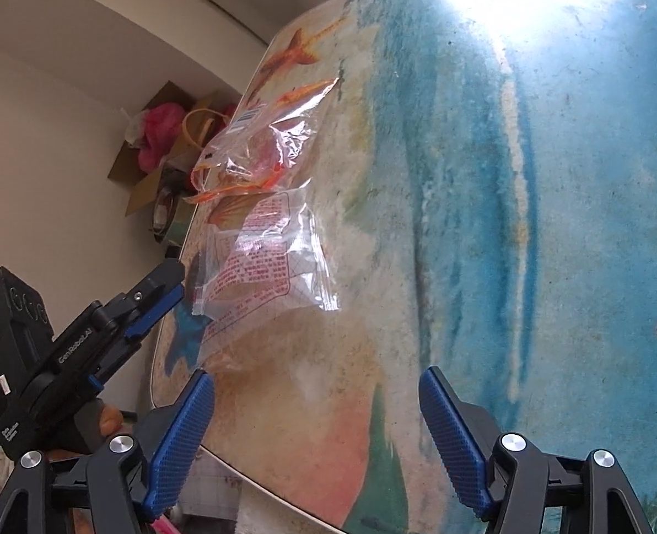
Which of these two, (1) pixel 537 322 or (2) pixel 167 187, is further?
(2) pixel 167 187

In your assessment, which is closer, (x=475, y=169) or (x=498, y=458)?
(x=498, y=458)

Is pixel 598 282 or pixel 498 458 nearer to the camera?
pixel 498 458

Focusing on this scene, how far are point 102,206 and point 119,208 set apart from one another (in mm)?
88

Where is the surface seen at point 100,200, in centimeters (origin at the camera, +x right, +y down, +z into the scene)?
(-103.3, -32.5, 127.6)

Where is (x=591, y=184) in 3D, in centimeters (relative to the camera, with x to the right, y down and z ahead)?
(13.1, -4.4, 12.9)

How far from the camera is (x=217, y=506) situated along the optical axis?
0.911 m

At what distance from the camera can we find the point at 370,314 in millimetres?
186

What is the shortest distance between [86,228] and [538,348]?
162.9 cm

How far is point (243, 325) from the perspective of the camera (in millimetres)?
227

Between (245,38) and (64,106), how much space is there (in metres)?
0.882

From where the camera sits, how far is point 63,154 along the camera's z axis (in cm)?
110.5

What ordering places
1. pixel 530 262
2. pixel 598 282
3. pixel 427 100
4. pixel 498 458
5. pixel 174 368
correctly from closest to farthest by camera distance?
pixel 498 458 → pixel 598 282 → pixel 530 262 → pixel 427 100 → pixel 174 368

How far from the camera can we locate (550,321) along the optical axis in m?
0.126

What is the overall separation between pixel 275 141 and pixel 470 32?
19.4 centimetres

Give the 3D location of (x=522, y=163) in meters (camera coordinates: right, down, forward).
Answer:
(0.105, -0.057, 0.156)

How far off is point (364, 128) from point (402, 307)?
13.2 centimetres

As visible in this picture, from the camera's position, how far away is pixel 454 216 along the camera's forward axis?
17.5cm

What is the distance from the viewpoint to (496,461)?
0.218 ft

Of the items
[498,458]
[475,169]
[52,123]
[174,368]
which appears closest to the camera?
[498,458]

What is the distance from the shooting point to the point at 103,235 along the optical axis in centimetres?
130.0

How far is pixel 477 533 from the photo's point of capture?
0.106m

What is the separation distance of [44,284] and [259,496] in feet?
4.867
